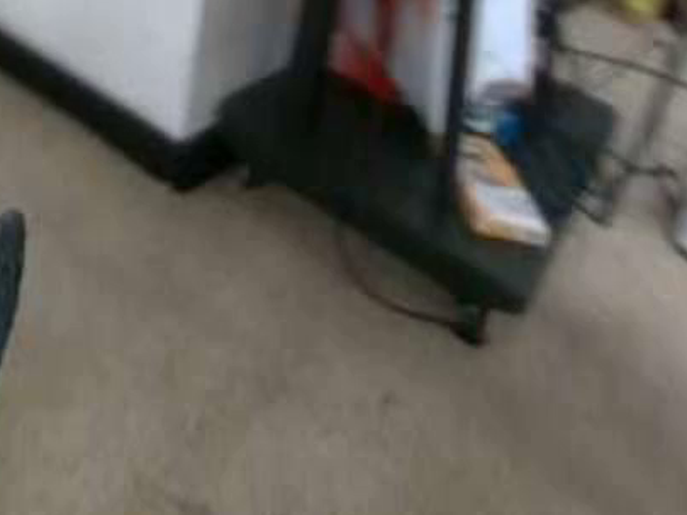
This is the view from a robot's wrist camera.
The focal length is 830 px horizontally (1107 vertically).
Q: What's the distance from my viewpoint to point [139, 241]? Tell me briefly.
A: The range from the camera to point [139, 241] is 88.9 cm.
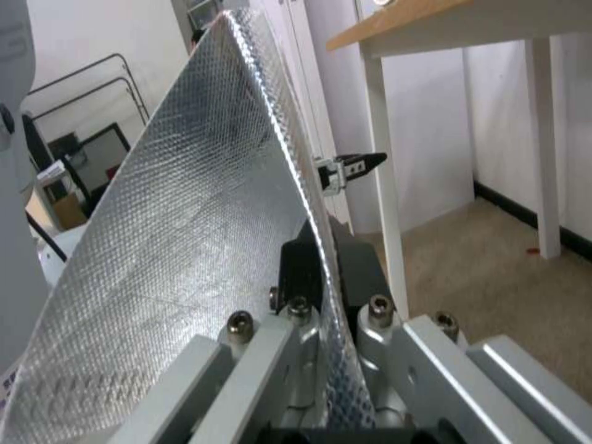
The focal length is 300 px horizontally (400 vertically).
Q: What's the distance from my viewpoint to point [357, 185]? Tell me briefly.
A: The range from the camera to point [357, 185] is 140.7 cm.
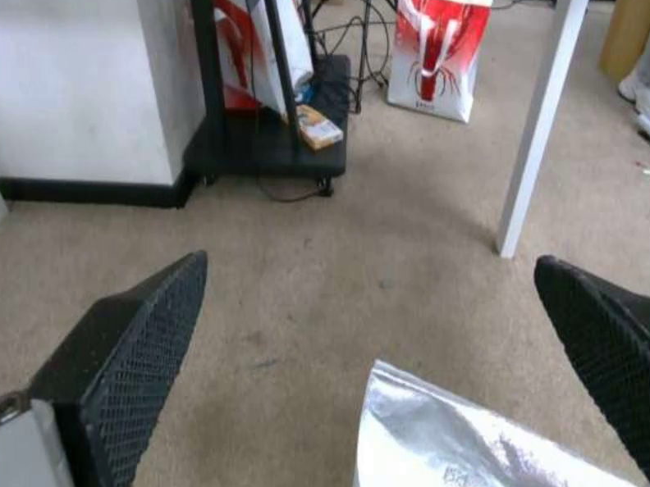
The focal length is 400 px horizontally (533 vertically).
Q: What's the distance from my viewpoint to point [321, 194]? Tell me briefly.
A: The range from the camera to point [321, 194] is 103.5 cm.
